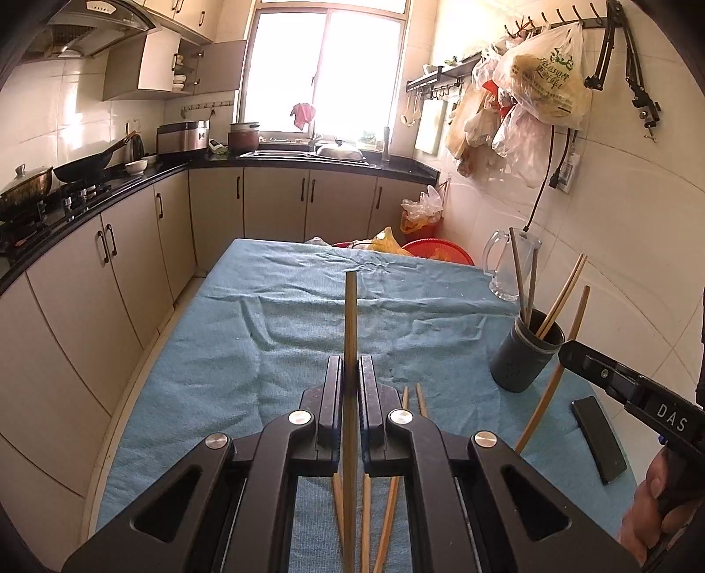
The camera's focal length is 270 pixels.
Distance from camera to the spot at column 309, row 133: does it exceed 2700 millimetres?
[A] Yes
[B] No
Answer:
[B] No
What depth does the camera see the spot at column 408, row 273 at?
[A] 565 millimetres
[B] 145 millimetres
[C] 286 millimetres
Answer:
[A] 565 millimetres
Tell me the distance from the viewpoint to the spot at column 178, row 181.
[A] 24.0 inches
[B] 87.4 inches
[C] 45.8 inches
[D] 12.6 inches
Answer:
[C] 45.8 inches
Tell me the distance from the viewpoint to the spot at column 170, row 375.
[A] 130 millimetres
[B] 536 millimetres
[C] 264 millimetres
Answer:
[C] 264 millimetres
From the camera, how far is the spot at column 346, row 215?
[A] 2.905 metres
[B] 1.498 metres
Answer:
[B] 1.498 metres
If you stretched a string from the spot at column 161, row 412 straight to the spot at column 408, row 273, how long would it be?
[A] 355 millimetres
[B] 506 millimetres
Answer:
[B] 506 millimetres
